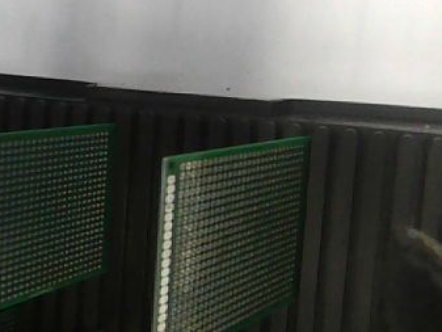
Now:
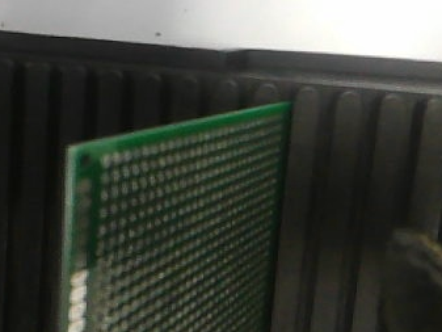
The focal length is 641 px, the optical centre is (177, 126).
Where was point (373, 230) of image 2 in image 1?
[367, 224]
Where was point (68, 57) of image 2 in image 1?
[166, 106]
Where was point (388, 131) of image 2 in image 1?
[376, 157]
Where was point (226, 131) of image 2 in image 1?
[257, 155]
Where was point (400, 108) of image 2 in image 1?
[383, 141]
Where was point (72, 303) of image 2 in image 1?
[160, 242]
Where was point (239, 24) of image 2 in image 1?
[285, 82]
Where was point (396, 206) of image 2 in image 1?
[383, 208]
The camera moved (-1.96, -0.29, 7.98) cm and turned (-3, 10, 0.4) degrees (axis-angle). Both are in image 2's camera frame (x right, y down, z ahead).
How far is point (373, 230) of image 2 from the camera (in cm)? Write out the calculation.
In image 1: (367, 224)
Lens distortion: small
Corrected for the turn = (367, 224) rotated by (3, -10, -0.4) degrees = (250, 186)
Disparity in x = 250 - 373 = -123 px
Pixels from centre = 250 - 177 = 73 px
Depth = (focal length * move right - pixels from centre * move ahead) / disparity = (641 * (-1.96) - 73 * 7.98) / (-123) = (-1256.36 - 582.54) / (-123) = -1838.9 / (-123) = 15.0 cm
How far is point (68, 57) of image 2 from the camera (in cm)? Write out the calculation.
In image 1: (166, 106)
Lens distortion: small
Corrected for the turn = (166, 106) rotated by (3, -10, -0.4) degrees = (52, 72)
Disparity in x = 52 - 68 = -16 px
Pixels from centre = 52 - 177 = -125 px
Depth = (focal length * move right - pixels from centre * move ahead) / disparity = (641 * (-1.96) - (-125) * 7.98) / (-16) = (-1256.36 - (-997.5)) / (-16) = -258.86 / (-16) = 16.2 cm
